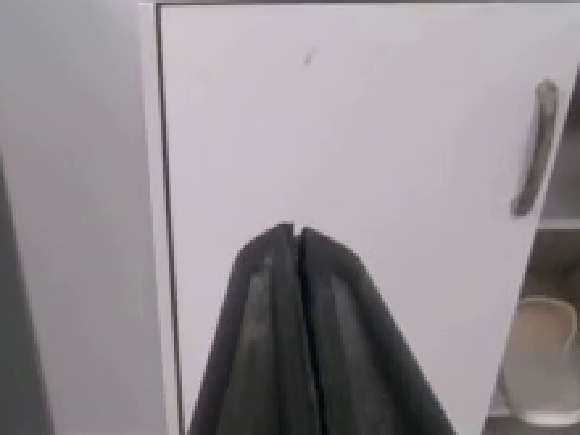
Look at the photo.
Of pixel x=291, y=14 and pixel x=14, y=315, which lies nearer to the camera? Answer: pixel x=291, y=14
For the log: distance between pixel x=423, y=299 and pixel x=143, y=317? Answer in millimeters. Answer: 423
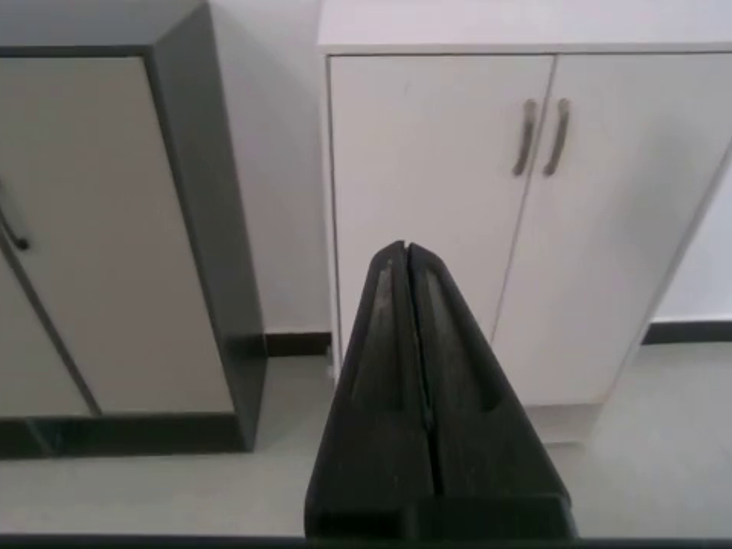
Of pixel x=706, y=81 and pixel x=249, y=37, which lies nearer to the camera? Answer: pixel x=706, y=81
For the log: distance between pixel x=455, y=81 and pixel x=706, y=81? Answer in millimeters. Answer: 271
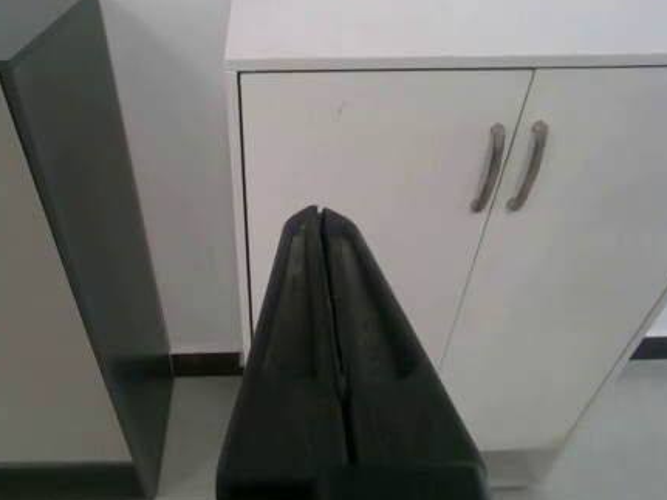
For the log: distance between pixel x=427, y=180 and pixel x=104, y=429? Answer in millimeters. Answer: 551
